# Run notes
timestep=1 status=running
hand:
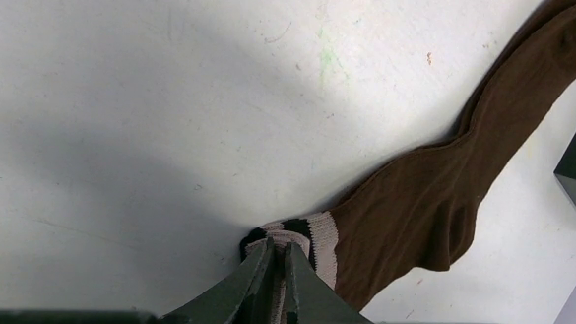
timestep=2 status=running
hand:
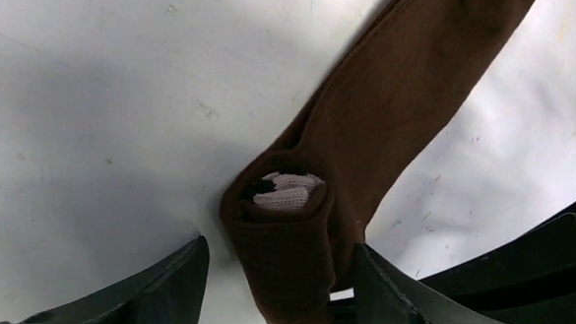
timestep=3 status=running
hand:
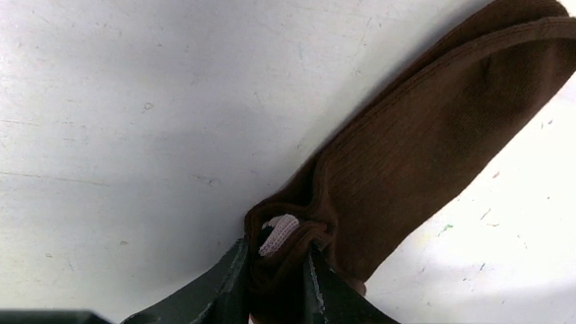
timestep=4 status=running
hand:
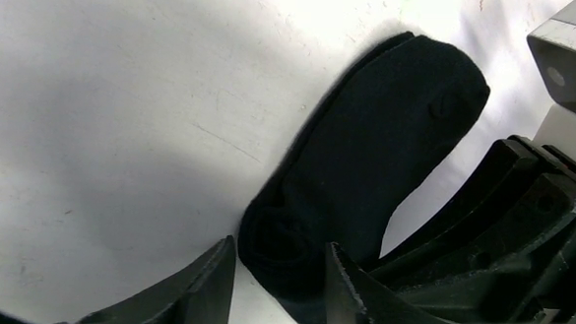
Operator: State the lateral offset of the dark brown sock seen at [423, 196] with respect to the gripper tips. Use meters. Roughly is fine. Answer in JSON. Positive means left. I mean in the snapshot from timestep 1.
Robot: {"left_m": -0.07}
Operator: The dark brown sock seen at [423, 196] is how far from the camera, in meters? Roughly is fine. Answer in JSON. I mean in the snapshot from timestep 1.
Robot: {"result_m": 0.21}
